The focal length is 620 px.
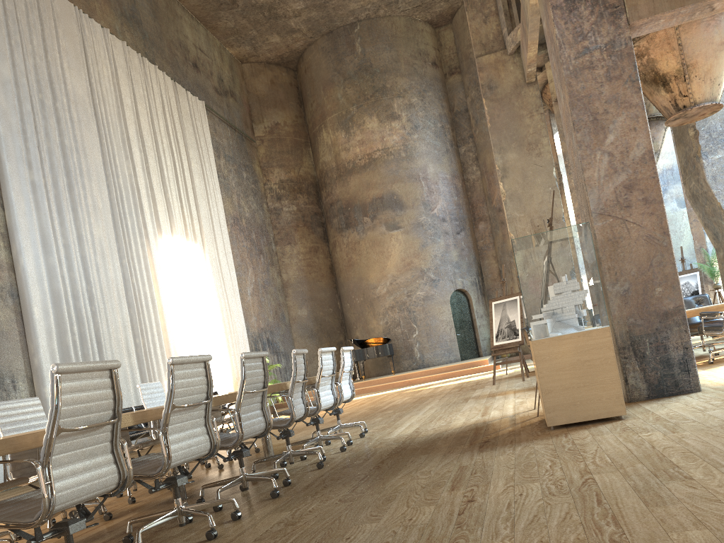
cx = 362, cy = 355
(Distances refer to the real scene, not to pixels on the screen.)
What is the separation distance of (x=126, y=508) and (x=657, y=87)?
31.4 ft

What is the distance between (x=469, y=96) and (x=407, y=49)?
8.21ft

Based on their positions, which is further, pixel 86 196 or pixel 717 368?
pixel 86 196

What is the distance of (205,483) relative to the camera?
18.5 ft

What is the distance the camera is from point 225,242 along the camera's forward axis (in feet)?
54.6

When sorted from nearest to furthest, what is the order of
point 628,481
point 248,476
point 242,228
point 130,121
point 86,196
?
point 628,481 → point 248,476 → point 86,196 → point 130,121 → point 242,228

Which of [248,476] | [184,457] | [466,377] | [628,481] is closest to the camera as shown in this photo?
[628,481]

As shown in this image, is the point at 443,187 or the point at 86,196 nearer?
the point at 86,196

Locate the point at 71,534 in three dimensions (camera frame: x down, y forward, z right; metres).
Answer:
(0.80, 2.76, -1.29)

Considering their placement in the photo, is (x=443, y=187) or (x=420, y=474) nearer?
(x=420, y=474)

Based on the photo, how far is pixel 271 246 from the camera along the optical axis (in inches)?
807

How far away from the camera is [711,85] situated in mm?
9282

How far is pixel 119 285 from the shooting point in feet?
38.5

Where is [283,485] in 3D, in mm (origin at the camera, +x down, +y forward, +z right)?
(986, 4716, -598)

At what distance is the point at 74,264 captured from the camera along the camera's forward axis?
10530 millimetres

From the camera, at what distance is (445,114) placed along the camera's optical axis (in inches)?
810

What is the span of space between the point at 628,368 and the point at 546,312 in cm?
2429

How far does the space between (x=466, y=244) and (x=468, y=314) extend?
2322mm

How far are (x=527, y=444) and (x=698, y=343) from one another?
30.0 feet

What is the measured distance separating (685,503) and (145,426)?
9.16 meters

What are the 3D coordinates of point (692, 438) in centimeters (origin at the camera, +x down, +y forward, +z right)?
(49, 365, 194)

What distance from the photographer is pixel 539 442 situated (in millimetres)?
4479

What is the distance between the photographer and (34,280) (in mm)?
9659
